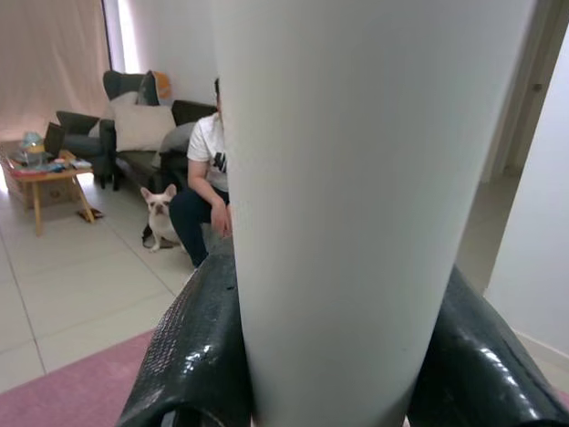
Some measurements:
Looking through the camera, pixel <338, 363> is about 5.5 cm away.
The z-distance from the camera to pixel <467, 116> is 4.8 cm.
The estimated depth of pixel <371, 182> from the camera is 5.1 cm.
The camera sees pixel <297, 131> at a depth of 4.8 cm.
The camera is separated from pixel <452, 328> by 6.0 cm.
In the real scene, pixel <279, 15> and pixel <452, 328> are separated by 5.3 cm, point to point.
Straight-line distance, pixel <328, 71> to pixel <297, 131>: 0.8 cm.
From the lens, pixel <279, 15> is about 4.2 cm away.
